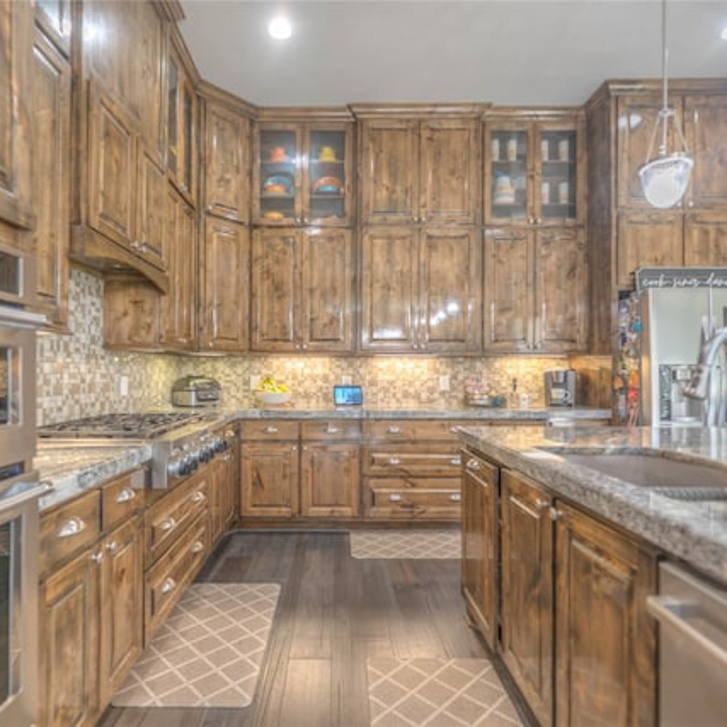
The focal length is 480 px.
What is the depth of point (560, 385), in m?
4.09
